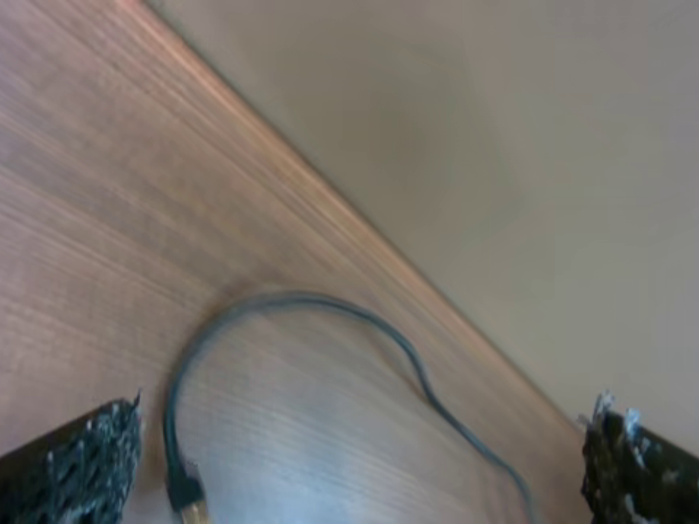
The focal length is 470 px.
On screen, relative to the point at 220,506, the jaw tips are higher.
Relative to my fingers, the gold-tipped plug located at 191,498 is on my left.
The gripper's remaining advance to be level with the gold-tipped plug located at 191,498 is 8.2 centimeters.
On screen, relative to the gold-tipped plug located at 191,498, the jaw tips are higher.
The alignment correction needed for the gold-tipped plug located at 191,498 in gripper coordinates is 8.5 centimeters left and 12.9 centimeters down.
